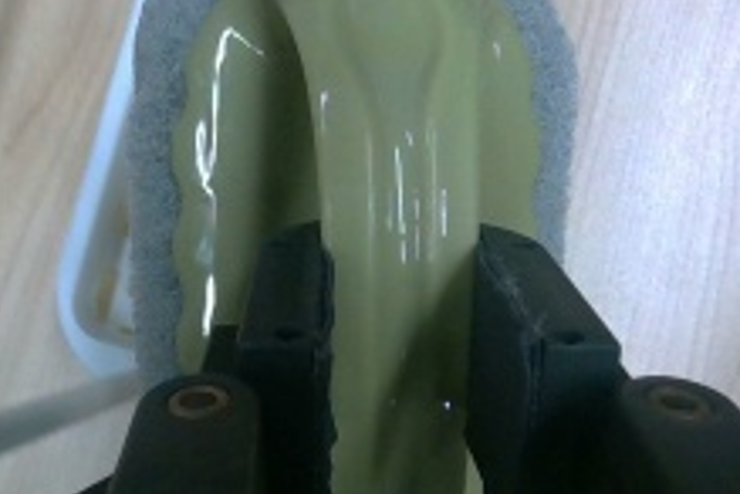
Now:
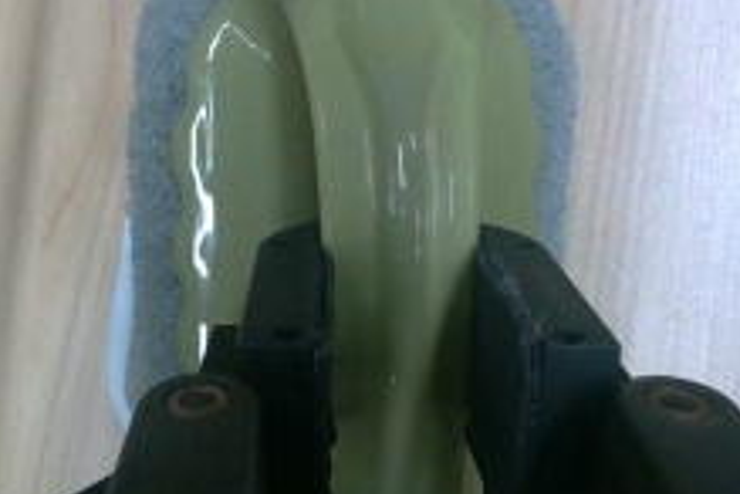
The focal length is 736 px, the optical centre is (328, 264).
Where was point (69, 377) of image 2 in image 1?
[11, 289]
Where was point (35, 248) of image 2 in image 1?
out of view
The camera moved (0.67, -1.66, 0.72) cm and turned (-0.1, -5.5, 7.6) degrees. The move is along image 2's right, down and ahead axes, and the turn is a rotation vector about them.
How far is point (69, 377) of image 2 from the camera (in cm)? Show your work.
In image 1: (11, 289)
Lens distortion: small
With the camera's turn undone = (11, 289) rotated by (0.1, 5.5, -7.6) degrees = (97, 323)
Parallax in y = 323 − 377 = -54 px
Pixels from centre = 323 − 264 = 59 px
Depth = (focal length × move down − pixels from centre × move ahead) / parallax = (736 × (-1.66) − 59 × 0.72) / (-54) = (-1221.76 − 42.48) / (-54) = -1264.24 / (-54) = 23.4 cm
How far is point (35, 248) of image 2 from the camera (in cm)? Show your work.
In image 1: out of view, so can't triangulate
Depth by eye ≈ 23.3 cm
